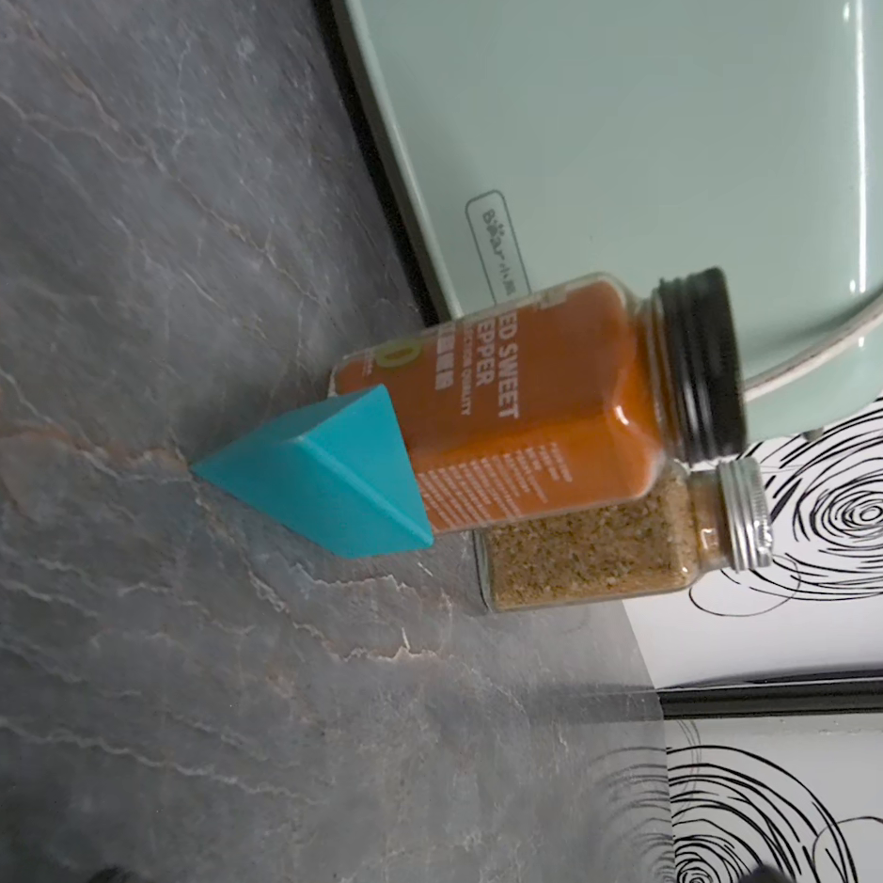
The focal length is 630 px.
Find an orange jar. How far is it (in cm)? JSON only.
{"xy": [553, 395], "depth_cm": 14.4}
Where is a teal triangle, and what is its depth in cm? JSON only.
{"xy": [321, 469], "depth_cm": 12.8}
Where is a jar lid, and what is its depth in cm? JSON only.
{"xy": [697, 305], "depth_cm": 13.8}
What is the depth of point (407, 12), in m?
0.189
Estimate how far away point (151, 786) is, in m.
0.112
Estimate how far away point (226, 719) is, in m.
0.131
